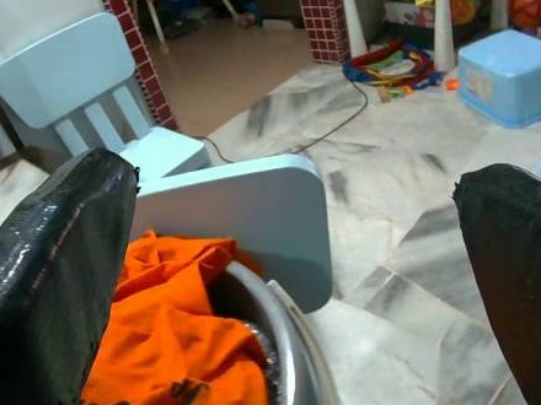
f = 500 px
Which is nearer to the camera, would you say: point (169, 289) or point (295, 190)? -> point (169, 289)
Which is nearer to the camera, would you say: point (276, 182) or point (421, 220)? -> point (276, 182)
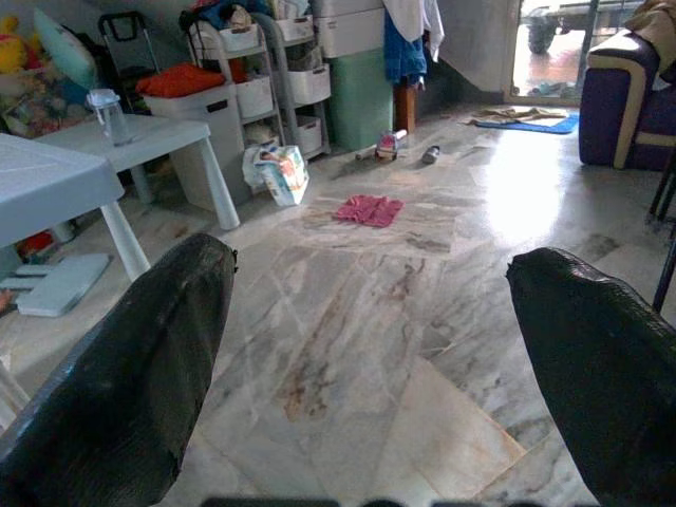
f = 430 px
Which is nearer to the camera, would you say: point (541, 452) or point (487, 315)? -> point (541, 452)
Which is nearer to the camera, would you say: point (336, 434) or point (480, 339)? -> point (336, 434)
